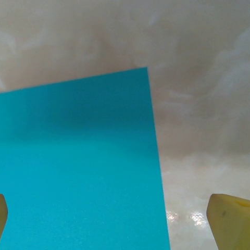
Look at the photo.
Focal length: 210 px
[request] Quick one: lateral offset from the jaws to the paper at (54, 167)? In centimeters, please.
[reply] 3.4 cm left.
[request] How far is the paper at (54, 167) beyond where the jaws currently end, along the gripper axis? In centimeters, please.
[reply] 4.2 cm.
